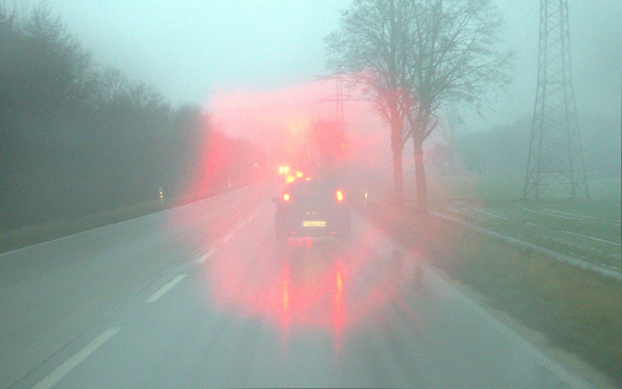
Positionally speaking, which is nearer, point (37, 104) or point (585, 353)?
point (585, 353)

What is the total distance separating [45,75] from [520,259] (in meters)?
32.1

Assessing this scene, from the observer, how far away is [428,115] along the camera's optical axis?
4394 cm

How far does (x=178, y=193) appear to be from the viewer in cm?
5127

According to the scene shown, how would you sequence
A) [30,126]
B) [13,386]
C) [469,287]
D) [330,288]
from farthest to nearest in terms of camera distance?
[30,126]
[330,288]
[469,287]
[13,386]

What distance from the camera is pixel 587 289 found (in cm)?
1495

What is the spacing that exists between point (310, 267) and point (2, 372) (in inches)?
569

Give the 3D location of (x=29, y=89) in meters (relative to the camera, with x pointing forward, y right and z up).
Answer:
(44.52, -11.21, 4.02)

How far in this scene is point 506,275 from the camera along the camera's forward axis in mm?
16186

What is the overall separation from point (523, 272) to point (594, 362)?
23.5ft

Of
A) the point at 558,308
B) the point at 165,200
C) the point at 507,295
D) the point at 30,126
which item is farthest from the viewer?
the point at 165,200

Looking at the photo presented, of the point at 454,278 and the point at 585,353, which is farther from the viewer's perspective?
the point at 454,278

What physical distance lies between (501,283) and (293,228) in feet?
26.9

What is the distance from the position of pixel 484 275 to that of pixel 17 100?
28273 millimetres

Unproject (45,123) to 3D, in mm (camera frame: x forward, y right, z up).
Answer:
(45269, -10746, 2737)

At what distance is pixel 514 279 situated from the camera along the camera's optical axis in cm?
1639

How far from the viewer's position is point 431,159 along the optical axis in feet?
144

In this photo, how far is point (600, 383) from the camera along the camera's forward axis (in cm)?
866

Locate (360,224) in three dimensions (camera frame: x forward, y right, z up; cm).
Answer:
(2293, 106, -70)

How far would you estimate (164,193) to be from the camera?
5123 cm

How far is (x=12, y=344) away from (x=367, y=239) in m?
13.7

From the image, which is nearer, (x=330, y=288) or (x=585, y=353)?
(x=585, y=353)

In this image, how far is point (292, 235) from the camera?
23.0 m
